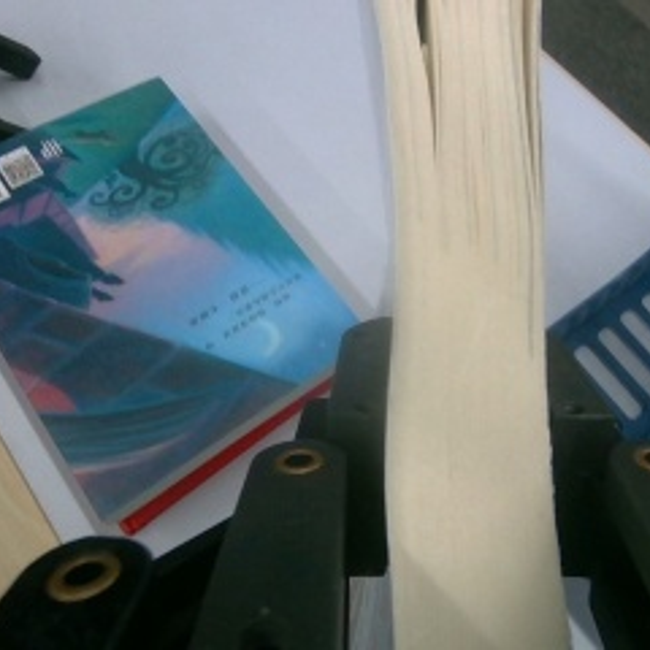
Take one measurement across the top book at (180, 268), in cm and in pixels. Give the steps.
Real span ≈ 16.7 cm
Edge pixels: (8, 367), (274, 215)
Span in the image = √((274 − 8)² + (367 − 215)²) = 306 px
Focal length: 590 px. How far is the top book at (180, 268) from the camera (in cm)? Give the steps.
Depth = focal length × real span / span in the image = 590 × 16.7 / 306 = 32.2 cm
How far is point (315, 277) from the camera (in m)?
0.35
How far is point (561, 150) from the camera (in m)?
0.48
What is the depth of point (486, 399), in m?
0.08
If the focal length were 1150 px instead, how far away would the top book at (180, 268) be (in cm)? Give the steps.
Depth = focal length × real span / span in the image = 1150 × 16.7 / 306 = 62.8 cm
